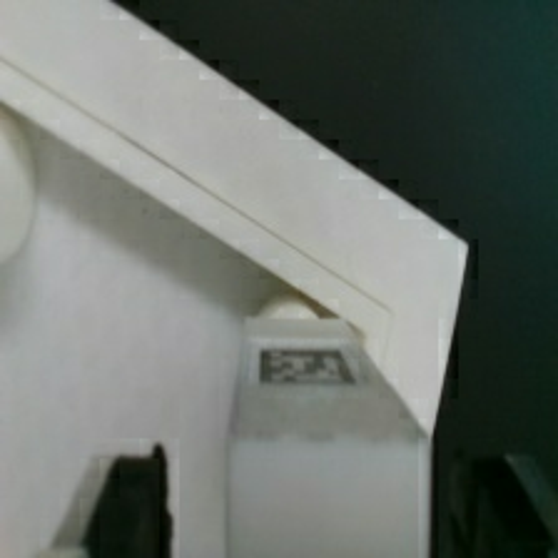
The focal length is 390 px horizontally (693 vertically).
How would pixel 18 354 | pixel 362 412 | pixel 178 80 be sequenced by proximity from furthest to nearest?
pixel 18 354 → pixel 178 80 → pixel 362 412

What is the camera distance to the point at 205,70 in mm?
119

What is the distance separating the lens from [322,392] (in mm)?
72

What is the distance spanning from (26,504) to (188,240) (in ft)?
0.26

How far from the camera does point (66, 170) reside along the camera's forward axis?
142 mm

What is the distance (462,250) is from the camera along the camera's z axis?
0.13m

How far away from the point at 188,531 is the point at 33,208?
87 mm

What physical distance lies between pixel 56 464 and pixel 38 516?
0.01 meters

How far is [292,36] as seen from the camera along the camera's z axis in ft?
0.49

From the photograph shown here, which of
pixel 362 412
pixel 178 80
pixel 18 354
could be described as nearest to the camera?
pixel 362 412

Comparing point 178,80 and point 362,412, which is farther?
point 178,80

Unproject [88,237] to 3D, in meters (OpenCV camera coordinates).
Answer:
(-0.071, -0.008, 0.144)

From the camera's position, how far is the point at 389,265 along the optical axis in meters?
0.12

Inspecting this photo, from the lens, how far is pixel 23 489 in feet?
0.47

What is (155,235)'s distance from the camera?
14.5 centimetres

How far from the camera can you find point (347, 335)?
0.355 ft

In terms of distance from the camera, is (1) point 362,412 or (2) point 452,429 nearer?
(1) point 362,412

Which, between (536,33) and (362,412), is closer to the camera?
(362,412)

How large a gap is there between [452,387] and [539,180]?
0.06 m

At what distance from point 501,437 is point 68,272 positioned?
17.2cm

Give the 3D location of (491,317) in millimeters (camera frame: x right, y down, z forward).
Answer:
(84, 10, 159)

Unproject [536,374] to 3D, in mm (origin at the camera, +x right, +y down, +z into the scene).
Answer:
(103, 23, 161)

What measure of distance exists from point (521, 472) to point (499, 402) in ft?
0.31
